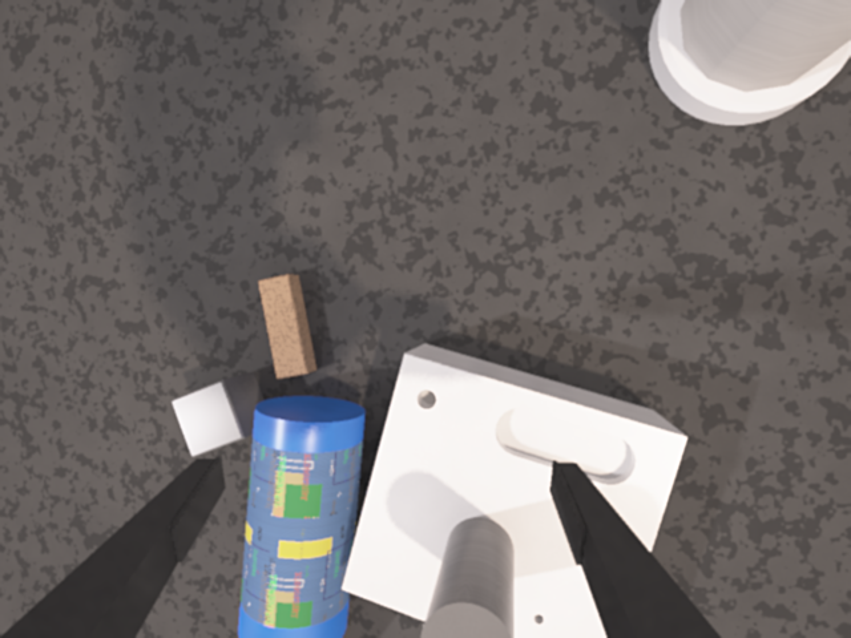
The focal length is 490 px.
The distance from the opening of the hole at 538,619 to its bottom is 0.004 meters.
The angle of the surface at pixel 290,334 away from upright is 89 deg.
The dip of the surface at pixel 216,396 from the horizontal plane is 0 deg.
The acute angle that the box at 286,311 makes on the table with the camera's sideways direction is 79 deg.
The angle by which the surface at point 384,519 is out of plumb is 90 deg.
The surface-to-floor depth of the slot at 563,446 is 0.008 meters.
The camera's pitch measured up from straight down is 10 deg.
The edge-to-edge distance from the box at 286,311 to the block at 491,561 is 0.060 meters.
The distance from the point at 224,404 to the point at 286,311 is 0.062 meters.
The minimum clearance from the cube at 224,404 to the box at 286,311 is 0.020 meters.
